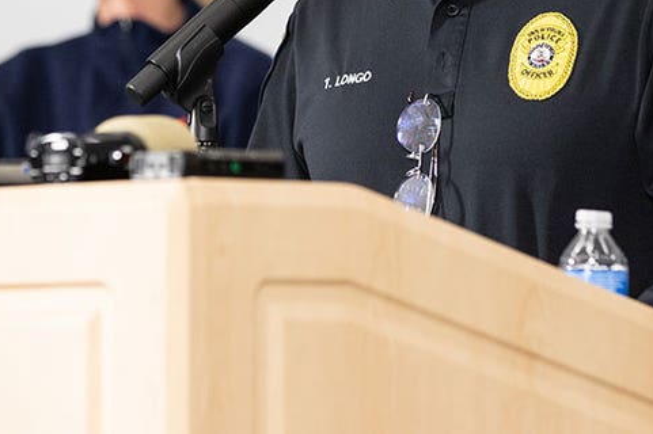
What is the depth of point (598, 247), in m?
4.724
